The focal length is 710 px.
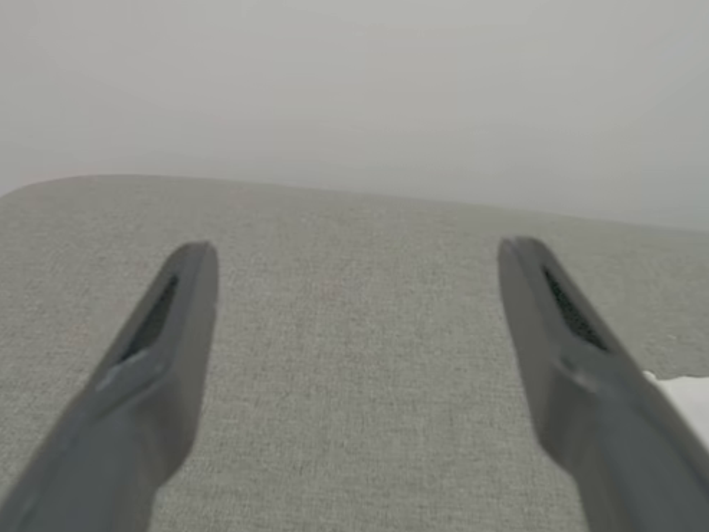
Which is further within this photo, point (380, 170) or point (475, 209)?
point (380, 170)

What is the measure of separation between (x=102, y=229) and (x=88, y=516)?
43.9cm

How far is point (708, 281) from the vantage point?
43.0 cm

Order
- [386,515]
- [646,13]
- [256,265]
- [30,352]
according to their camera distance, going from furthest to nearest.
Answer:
[646,13] → [256,265] → [30,352] → [386,515]

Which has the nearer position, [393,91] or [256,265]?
[256,265]

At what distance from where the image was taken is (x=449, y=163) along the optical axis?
2.263ft

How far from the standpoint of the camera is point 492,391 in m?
0.348

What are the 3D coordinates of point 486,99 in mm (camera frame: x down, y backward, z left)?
(-156, -653, -125)

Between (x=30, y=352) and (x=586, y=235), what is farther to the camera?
(x=586, y=235)

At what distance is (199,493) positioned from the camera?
0.295 meters

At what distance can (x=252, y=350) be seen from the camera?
14.51 inches

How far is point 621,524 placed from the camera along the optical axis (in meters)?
0.069

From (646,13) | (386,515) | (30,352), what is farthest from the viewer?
(646,13)

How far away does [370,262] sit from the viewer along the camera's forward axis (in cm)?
44.2

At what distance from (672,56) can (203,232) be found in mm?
451

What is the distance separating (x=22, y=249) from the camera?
459 millimetres

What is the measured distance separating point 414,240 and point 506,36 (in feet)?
0.863

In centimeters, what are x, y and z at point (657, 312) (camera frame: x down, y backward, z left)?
(2.6, -40.0, -16.9)

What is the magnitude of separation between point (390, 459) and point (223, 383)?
0.087 m

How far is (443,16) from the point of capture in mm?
610

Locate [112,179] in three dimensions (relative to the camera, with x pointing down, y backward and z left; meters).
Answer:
(-0.068, -0.553, 0.189)

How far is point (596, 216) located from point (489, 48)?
211 mm

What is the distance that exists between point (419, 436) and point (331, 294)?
0.112 meters
